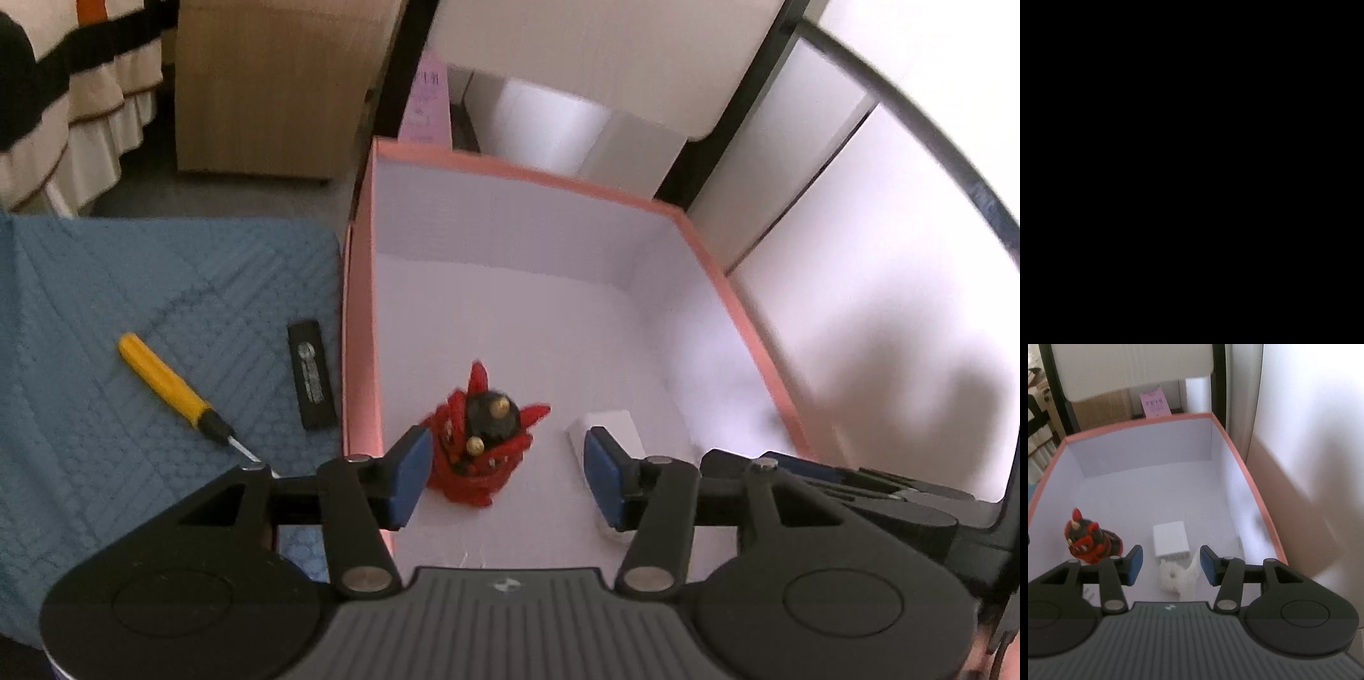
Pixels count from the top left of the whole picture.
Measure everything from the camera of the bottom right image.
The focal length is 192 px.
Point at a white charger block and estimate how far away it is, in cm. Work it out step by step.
Location: (1171, 540)
Endpoints: (1166, 523), (1174, 560)
Size in the image = √((1174 − 1166)² + (560 − 523)²) = 38 px
Physical size ≈ 5.5 cm
Depth = focal length × physical size / size in the image = 192 × 5.5 / 38 = 27.8 cm
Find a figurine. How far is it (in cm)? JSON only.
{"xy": [1088, 540], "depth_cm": 22.3}
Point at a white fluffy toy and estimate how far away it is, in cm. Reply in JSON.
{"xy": [1177, 576], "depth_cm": 23.4}
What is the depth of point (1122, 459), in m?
0.39
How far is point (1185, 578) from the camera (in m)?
0.23
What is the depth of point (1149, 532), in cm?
31.0
